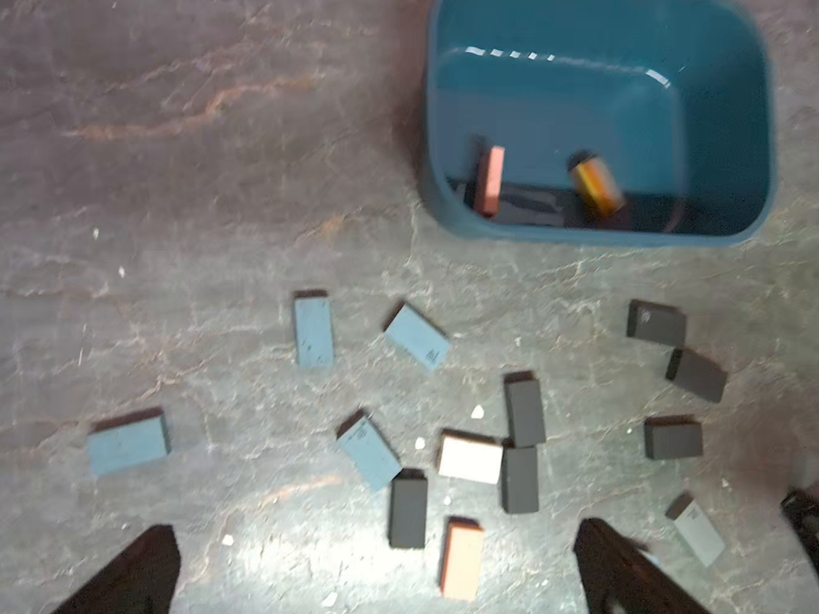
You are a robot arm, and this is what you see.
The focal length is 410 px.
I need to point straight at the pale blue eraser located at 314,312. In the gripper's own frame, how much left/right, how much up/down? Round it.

4 centimetres left and 4 centimetres down

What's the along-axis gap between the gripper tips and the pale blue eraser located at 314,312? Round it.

19 centimetres

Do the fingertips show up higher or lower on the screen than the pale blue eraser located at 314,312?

lower

